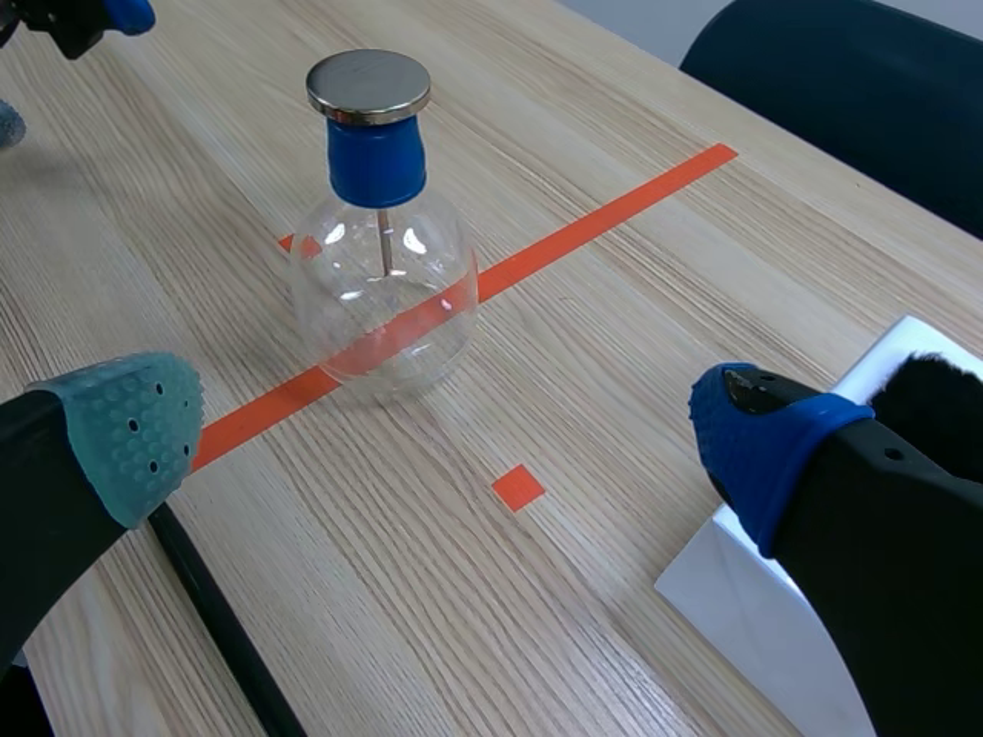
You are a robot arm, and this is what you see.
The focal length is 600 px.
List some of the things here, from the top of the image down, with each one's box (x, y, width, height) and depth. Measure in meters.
- black chair: [682, 0, 301, 238]; 0.454 m
- clear glass bottle: [290, 49, 188, 346]; 0.262 m
- white box: [656, 316, 327, 421]; 0.218 m
- black fuzzy object: [869, 355, 114, 129]; 0.234 m

